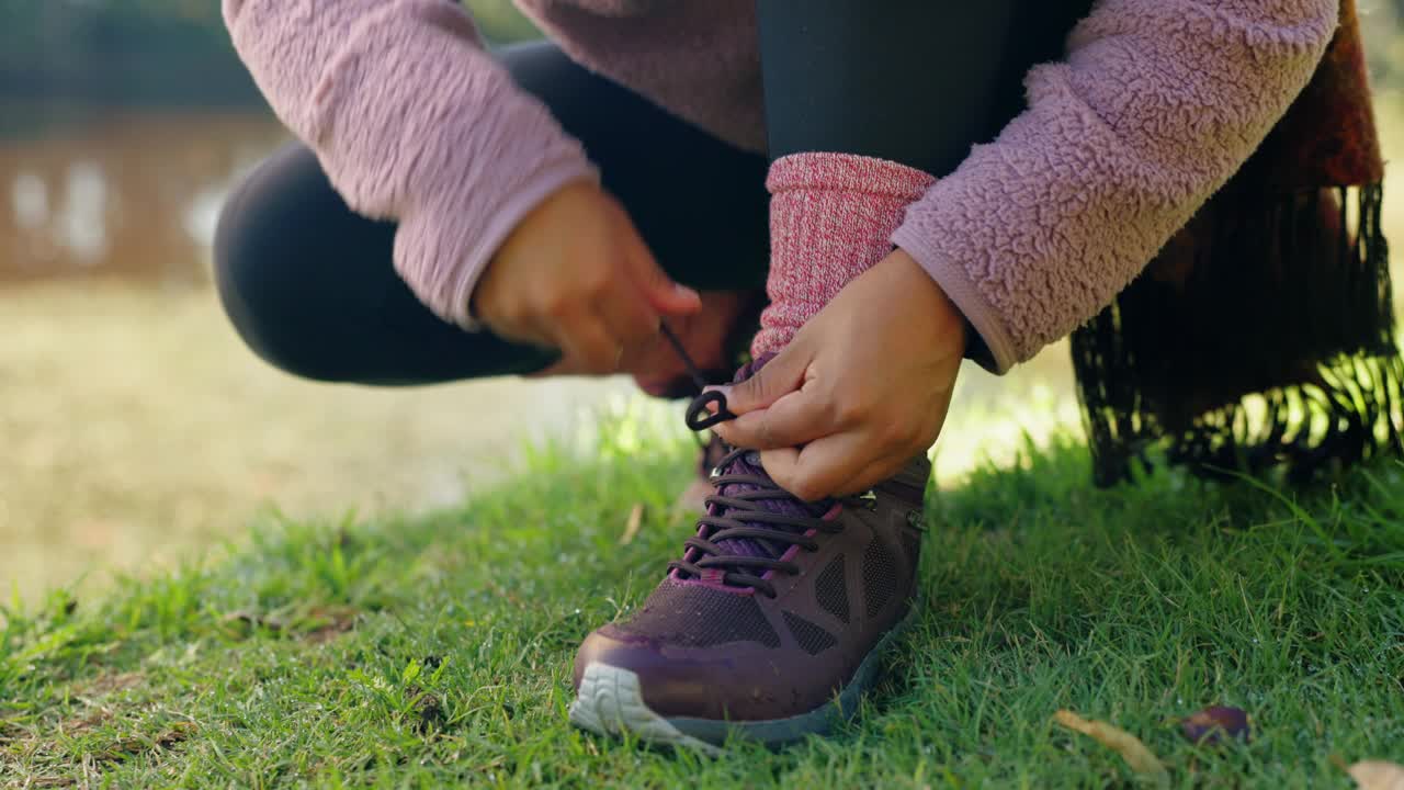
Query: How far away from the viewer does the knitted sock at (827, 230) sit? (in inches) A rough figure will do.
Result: Somewhere near 35in.
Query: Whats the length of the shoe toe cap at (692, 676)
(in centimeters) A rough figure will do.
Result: It comes to about 11cm.
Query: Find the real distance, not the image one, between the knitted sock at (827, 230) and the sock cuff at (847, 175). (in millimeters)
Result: Somewhere around 31mm.
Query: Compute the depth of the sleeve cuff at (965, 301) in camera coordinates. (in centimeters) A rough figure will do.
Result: The sleeve cuff at (965, 301) sits about 86cm away.
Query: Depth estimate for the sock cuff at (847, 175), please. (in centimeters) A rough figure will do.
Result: 90cm, roughly.
